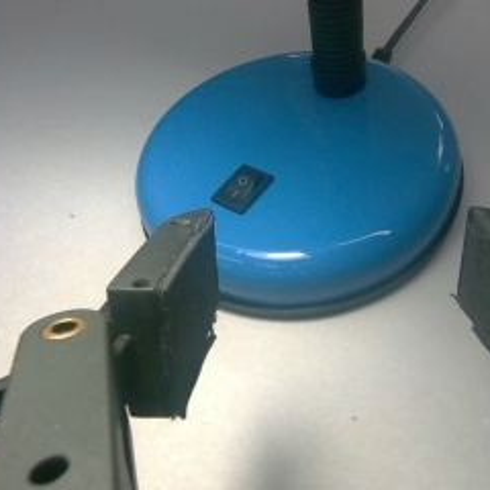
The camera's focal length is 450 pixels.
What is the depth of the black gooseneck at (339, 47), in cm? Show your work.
Real size ≈ 2.0 cm
Edges: (312, 49), (361, 47)
Size in the image = sqrt((361 - 312)^2 + (49 - 47)^2) = 49 px
Distance = focal length * real size / size in the image = 450 * 2.0 / 49 = 18.4 cm
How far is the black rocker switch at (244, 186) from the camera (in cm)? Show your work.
Real size ≈ 2.1 cm
Edges: (225, 207), (260, 169)
Size in the image = sqrt((260 - 225)^2 + (207 - 169)^2) = 52 px
Distance = focal length * real size / size in the image = 450 * 2.1 / 52 = 18.2 cm
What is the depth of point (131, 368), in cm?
7.3
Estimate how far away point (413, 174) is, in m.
0.168
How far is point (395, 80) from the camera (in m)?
0.198
